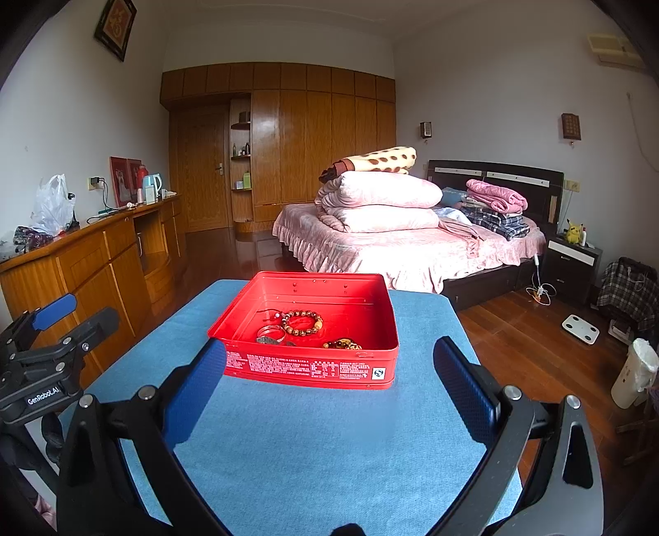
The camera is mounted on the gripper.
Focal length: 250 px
The camera depth at the wooden wardrobe located at (288, 144) is 3.2 meters.
Comparing the blue cover located at (308, 445) and the red tin located at (307, 367), the more distant object is the red tin.
The bed located at (412, 247) has a depth from the camera of 1.1 meters.
The estimated depth of the spot at pixel (364, 151) from the camera is 3.5 meters.
